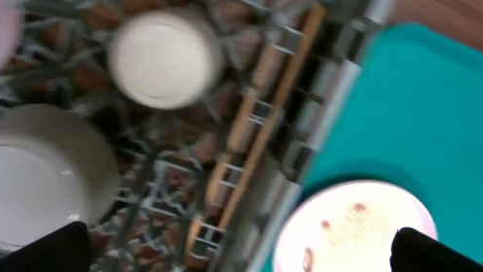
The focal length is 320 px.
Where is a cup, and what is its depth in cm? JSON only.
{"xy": [165, 58], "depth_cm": 18.3}
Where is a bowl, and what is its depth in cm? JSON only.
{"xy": [29, 186], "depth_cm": 21.9}
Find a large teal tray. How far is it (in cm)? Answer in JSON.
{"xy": [456, 99], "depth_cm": 33.1}
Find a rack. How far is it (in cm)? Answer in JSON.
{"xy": [369, 12], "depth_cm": 20.5}
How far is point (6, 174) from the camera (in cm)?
21.6
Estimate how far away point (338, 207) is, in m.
0.346
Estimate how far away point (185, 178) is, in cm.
31.8
